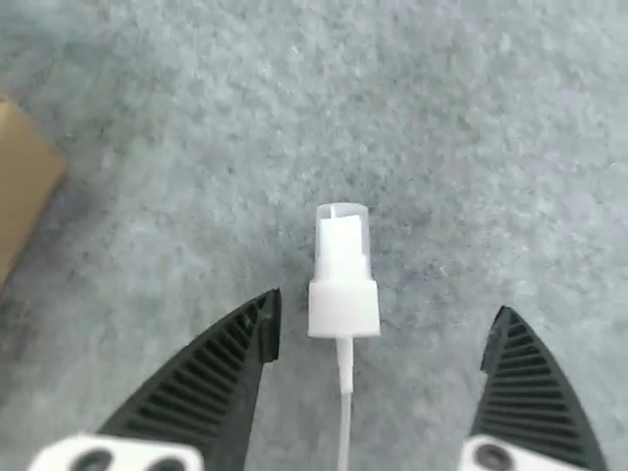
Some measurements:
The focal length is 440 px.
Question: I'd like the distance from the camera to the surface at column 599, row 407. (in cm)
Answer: 19.8

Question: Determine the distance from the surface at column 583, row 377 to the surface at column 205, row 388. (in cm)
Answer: 17.7

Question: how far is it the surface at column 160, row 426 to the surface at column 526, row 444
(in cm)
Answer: 6.7

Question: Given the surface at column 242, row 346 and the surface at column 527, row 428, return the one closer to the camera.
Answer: surface at column 527, row 428

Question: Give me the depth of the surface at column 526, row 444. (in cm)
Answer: 8.1

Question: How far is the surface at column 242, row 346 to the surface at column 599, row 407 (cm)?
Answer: 17.6

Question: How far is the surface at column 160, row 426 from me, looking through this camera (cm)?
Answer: 8.3

